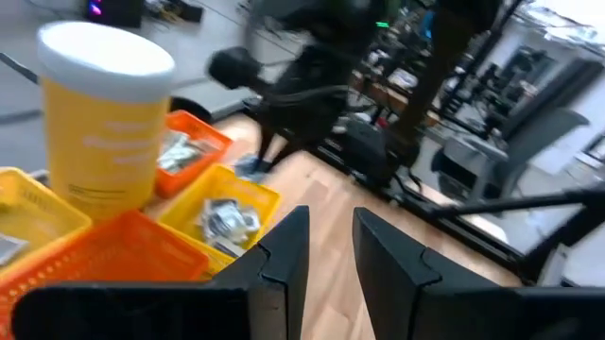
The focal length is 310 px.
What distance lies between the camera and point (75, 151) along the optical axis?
282 millimetres

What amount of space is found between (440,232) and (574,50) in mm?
4144

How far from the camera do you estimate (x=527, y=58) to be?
3569 mm

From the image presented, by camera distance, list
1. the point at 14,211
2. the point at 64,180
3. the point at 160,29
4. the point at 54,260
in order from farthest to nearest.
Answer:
1. the point at 160,29
2. the point at 14,211
3. the point at 64,180
4. the point at 54,260

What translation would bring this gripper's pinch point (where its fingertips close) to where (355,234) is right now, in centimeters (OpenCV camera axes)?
(0.7, 0.1, -0.9)

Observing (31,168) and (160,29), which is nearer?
(31,168)

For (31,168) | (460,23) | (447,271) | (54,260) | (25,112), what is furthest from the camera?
(25,112)

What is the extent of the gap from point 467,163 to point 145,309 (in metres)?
2.12

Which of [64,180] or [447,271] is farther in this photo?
[64,180]

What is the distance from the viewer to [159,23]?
144.16 inches

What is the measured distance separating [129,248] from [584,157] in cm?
481.8

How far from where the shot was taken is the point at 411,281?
0.06 m

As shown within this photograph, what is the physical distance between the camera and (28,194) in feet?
1.05

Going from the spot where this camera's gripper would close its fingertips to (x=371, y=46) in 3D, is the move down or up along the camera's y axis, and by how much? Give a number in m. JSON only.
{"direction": "up", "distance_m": 0.132}

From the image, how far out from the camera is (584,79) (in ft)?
8.87

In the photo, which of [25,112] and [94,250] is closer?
[94,250]

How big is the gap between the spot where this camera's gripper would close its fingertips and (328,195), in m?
0.51

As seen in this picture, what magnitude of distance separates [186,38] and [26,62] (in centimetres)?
187.8

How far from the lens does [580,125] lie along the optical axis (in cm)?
153.7

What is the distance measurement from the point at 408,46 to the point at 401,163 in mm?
1380

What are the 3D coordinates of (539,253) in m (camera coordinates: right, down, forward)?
(0.475, 0.164, 0.613)

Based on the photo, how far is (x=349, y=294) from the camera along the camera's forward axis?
43.7 cm

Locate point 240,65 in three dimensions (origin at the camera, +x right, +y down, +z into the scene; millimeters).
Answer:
(-59, -100, 285)

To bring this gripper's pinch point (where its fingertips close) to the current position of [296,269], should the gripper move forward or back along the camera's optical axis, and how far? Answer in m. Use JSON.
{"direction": "back", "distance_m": 0.041}

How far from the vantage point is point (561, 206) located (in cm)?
57.9

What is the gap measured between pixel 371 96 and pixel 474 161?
2.611 feet

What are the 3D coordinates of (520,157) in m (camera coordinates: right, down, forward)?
(1.223, -0.087, 1.718)
